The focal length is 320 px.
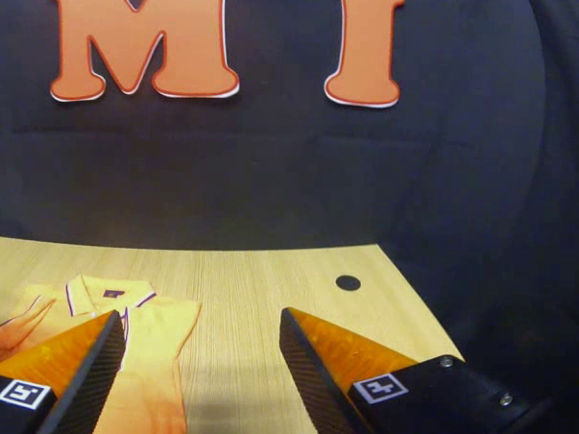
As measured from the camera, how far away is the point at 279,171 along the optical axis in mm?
586

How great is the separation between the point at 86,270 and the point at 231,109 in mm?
466

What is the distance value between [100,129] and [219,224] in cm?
32.6

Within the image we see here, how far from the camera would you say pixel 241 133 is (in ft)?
1.718

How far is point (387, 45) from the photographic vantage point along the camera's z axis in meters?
0.470

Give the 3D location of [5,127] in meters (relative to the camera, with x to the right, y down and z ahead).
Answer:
(-0.558, -0.201, 0.399)

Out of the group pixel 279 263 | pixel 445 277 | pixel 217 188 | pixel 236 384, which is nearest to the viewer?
pixel 236 384

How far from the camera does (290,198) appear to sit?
24.78 inches

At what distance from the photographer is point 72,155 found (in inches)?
18.67

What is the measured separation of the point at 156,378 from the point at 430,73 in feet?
2.453

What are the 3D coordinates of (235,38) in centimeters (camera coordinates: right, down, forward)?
(-6.6, -32.4, 41.8)

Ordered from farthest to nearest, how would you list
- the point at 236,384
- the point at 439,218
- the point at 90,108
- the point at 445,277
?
1. the point at 445,277
2. the point at 439,218
3. the point at 90,108
4. the point at 236,384

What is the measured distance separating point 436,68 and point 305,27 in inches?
11.42

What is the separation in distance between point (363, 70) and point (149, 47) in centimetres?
37.5

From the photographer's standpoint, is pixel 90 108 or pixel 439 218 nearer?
pixel 90 108

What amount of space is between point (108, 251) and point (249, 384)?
1.549 feet

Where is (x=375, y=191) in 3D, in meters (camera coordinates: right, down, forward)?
(0.193, -0.057, 0.660)

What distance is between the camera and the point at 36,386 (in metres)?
0.056

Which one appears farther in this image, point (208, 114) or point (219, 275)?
point (219, 275)

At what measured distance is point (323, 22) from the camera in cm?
43.0

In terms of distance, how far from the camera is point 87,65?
0.379 meters

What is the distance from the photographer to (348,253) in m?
0.722

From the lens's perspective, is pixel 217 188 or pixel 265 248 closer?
pixel 217 188
